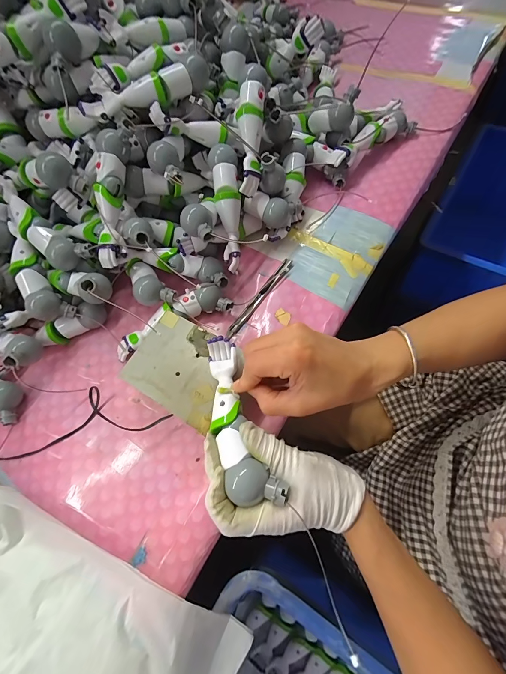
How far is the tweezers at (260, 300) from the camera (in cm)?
39.7
